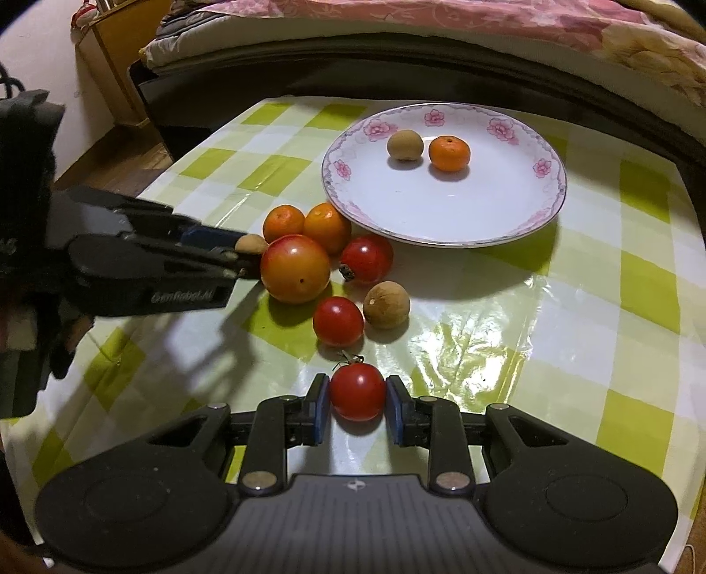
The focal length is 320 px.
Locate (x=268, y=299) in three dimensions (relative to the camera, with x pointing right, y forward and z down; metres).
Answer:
(-0.059, 0.217, -0.005)

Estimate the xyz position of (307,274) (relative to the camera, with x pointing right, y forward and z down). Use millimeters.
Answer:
(-28, 187, -18)

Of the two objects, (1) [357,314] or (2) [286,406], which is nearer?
(2) [286,406]

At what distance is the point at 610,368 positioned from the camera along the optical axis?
0.15 meters

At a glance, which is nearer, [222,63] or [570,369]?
[570,369]

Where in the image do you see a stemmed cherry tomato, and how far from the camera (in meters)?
(357, 392), 0.134 meters

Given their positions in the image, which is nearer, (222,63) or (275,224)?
(275,224)

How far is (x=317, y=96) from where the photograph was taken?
0.38 metres

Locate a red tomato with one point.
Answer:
(366, 260)

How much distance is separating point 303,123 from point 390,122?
128 mm

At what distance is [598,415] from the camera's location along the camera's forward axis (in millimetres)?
136

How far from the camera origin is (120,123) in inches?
40.97

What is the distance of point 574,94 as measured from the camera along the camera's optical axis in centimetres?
20.8

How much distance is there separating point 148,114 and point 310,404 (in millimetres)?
1002

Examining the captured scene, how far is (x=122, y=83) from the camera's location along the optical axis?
75.3 cm

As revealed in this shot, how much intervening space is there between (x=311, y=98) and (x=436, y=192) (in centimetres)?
26.4

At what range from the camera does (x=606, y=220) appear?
198 millimetres

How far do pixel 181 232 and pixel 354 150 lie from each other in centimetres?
15.5

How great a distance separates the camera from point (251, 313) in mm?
213
